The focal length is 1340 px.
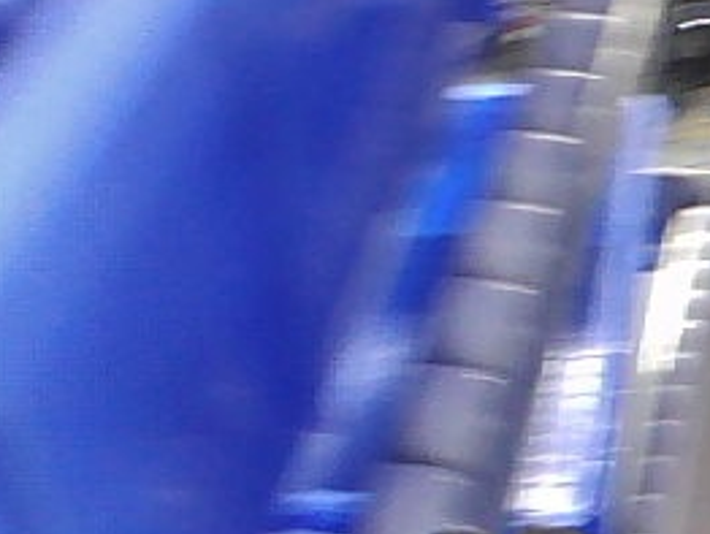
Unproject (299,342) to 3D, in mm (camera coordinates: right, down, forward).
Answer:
(-13, 19, 330)

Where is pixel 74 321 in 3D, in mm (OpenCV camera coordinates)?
(-41, 8, 207)

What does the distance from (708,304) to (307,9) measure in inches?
5.27

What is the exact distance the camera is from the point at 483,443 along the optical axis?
358 mm

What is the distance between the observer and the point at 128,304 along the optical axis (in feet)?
0.737

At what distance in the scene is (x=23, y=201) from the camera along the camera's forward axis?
0.184 meters

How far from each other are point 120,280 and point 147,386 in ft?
0.090

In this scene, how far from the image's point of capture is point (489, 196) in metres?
0.429

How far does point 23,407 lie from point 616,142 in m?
0.287

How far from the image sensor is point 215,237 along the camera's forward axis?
10.18 inches

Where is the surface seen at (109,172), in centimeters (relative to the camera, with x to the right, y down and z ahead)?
(-3.6, -1.4, 20.5)

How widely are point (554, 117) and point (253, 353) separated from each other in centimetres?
19.4

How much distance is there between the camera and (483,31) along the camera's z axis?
490 millimetres

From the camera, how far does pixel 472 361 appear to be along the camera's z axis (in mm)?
377

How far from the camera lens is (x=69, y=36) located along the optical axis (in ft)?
0.697

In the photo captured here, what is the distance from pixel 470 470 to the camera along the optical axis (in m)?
0.352

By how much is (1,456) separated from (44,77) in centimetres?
5.6
